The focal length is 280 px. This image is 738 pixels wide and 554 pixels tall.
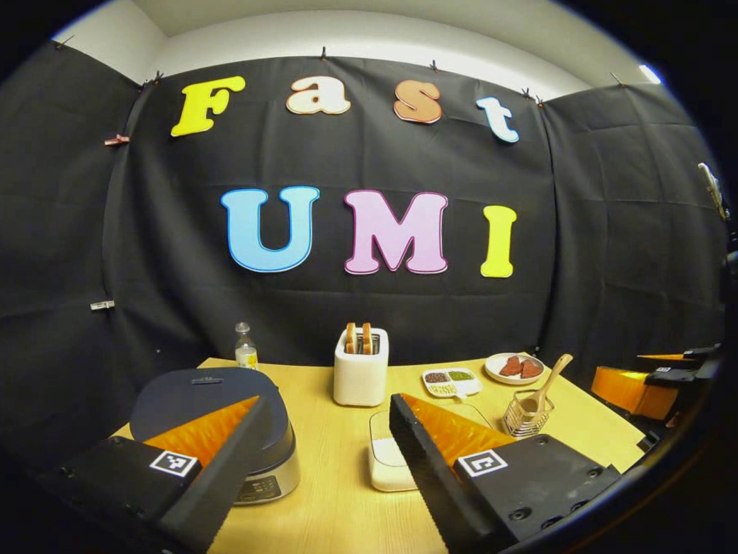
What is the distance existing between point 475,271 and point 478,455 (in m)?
0.883

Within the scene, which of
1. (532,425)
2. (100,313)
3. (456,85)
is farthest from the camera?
(456,85)

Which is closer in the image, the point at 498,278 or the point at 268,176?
the point at 268,176

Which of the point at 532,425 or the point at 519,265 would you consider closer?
the point at 532,425

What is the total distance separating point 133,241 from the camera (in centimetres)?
71.5

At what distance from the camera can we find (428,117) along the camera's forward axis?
0.795m

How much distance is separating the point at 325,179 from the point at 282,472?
0.862 metres

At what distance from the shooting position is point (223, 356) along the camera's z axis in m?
0.798

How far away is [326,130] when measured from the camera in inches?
31.25

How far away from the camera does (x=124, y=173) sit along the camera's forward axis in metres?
0.674

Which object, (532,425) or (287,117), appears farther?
(287,117)

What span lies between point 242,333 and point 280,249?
31.7 cm

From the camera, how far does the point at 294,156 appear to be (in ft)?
2.610

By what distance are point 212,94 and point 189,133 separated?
22.9 centimetres

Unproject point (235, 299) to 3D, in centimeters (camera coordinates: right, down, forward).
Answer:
(-42.6, 8.6, 79.7)

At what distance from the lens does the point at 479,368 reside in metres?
0.778

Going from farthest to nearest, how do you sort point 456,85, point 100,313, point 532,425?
point 456,85, point 100,313, point 532,425

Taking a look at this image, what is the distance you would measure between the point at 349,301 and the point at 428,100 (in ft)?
2.888

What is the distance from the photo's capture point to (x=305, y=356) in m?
0.852

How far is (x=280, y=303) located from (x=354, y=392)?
16.19 inches

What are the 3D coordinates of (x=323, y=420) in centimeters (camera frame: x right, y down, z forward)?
(-9.2, 37.2, 53.3)

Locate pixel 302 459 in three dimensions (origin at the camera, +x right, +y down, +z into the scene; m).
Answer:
(-0.110, 0.392, 0.393)

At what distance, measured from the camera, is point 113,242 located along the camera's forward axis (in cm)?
67.3
